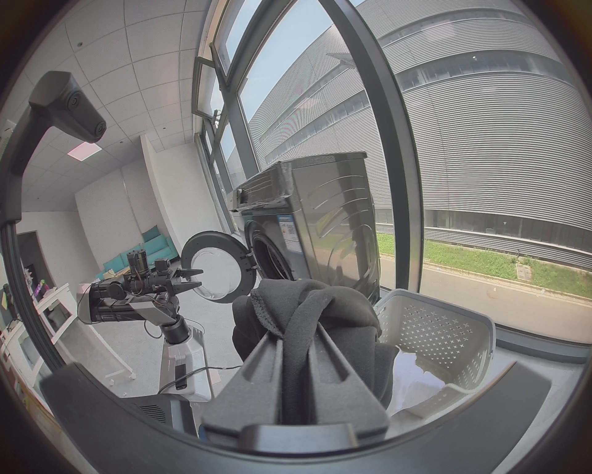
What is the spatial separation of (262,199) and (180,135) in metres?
4.575

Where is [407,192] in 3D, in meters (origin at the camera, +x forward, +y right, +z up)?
(0.481, 0.389, 0.156)

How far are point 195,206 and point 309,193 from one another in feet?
14.932

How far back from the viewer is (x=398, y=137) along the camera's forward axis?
42.5 centimetres

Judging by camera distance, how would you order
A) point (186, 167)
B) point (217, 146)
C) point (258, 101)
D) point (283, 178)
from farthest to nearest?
point (186, 167)
point (217, 146)
point (258, 101)
point (283, 178)

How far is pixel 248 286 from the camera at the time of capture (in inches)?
34.73

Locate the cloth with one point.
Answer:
[308, 308]

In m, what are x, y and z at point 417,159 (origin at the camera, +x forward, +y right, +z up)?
(0.481, 0.460, 0.295)

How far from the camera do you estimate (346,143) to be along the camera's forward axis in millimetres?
740

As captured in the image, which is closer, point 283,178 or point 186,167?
point 283,178

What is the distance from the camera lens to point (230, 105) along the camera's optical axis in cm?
143.2

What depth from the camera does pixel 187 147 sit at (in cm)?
356.6

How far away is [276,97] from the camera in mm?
1019

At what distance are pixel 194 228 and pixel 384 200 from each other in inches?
181.58

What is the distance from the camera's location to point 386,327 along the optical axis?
54.4 cm

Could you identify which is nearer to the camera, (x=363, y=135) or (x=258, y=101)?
(x=363, y=135)

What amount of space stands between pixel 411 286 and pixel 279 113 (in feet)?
4.721

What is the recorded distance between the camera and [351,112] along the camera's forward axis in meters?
0.630
